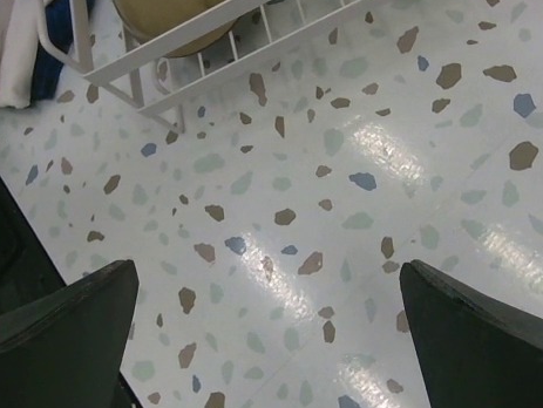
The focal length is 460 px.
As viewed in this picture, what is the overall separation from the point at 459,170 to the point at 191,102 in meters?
0.216

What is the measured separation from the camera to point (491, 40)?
29.9 centimetres

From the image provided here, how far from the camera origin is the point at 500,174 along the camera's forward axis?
280mm

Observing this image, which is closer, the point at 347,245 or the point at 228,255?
the point at 347,245

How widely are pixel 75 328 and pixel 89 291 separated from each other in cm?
1.2

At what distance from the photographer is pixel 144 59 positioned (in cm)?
27.9

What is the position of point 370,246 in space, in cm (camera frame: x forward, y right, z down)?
(30.1, 6.4, 2.8)

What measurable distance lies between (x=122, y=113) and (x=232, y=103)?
0.112 meters

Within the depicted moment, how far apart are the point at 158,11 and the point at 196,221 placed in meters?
0.150

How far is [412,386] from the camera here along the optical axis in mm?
272

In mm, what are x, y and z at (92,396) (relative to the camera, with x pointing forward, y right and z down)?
(112, -44, 48)

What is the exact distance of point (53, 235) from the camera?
41.5cm

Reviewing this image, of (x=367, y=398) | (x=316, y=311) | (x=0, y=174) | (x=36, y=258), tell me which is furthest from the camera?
(x=0, y=174)

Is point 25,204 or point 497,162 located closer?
point 497,162

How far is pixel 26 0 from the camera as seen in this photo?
436 mm

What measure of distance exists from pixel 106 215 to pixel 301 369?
21.2cm

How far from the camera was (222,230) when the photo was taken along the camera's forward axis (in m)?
0.347

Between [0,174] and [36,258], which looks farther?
[0,174]

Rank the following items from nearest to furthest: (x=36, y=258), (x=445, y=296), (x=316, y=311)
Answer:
(x=445, y=296), (x=316, y=311), (x=36, y=258)

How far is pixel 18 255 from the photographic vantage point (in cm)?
41.9

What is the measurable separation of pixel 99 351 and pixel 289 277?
21.0cm

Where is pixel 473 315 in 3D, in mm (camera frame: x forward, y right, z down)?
(97, 43, 24)

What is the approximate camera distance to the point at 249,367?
12.39 inches
